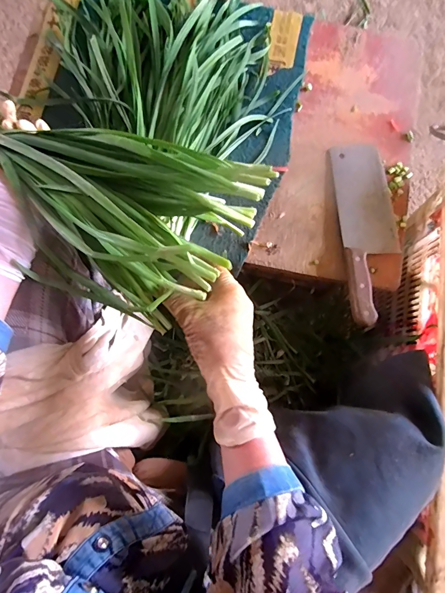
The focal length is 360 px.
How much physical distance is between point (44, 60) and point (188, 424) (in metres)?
0.716

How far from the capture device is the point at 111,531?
1.019 feet

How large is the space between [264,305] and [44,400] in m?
0.461

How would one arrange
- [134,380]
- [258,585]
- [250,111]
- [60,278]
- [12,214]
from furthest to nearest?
1. [134,380]
2. [250,111]
3. [60,278]
4. [12,214]
5. [258,585]

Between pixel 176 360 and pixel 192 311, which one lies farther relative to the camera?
pixel 176 360

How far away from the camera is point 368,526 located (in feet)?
1.269

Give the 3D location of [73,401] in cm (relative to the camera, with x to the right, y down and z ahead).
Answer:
(-16.9, 11.9, 40.4)

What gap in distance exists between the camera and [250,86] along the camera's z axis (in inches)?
24.47

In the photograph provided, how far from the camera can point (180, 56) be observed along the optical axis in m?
0.573

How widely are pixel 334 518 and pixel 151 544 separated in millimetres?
202

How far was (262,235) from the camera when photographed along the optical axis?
1.846 feet

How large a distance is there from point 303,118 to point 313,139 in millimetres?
44

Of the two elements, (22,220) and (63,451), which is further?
(63,451)

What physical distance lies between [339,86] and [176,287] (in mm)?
554

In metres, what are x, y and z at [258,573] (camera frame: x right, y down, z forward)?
(0.026, 0.200, 0.257)

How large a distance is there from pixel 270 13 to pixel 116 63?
31.5 centimetres

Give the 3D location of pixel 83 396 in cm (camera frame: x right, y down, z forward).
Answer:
(-16.2, 11.6, 41.2)

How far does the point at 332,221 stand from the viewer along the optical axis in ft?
1.896

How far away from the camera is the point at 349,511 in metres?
0.395

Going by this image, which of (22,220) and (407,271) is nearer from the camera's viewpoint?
(22,220)

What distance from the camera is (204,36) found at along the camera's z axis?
60.0 cm

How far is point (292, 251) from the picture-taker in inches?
22.24

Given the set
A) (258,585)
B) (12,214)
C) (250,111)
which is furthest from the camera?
(250,111)
